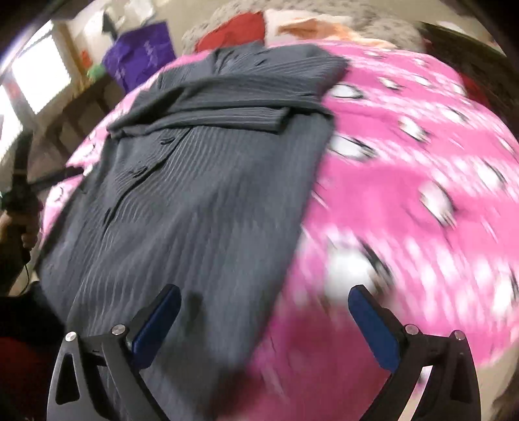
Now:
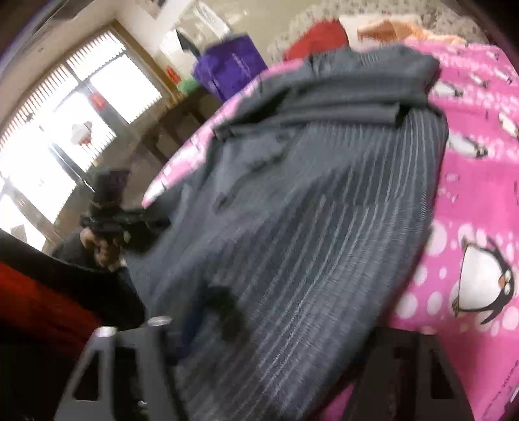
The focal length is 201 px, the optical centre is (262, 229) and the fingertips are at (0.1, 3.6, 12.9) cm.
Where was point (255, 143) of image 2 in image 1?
[142, 147]
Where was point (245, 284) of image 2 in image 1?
[133, 307]
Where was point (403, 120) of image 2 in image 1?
[287, 126]
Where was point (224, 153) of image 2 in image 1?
[117, 155]
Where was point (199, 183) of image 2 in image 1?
[93, 186]
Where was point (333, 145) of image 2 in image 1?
[212, 154]
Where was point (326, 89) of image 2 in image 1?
[219, 90]
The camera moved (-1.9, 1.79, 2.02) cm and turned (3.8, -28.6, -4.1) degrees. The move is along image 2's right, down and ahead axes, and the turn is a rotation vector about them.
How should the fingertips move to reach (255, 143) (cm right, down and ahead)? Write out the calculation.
Match in image 1: (142, 147)
Lens distortion: too large to triangulate
Depth by eye: about 27.5 cm
Right of the camera: about -1.1 cm
Down from the camera: about -12.6 cm
From the fingertips = (right, down, depth) - fingertips = (-1.1, -12.6, 27.5) - (0.1, 3.6, 12.9) = (-1.2, -16.2, 14.6) cm
Would closing now pinch that exact spot? no
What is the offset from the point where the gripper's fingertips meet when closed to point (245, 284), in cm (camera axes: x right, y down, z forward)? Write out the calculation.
Match in image 1: (133, 307)
Lens distortion: too large to triangulate
Depth by eye: about 12.7 cm
Right of the camera = (x - centre x) * depth / focal length = (245 - 262) * 12.7 / 201 = -1.1 cm
Down from the camera = (y - centre y) * depth / focal length = (284 - 229) * 12.7 / 201 = 3.5 cm
From the fingertips = (right, down, depth) - fingertips = (-1.1, 3.5, 12.7) - (0.1, 3.6, 12.9) = (-1.2, -0.1, -0.2) cm
Would closing now pinch that exact spot? yes
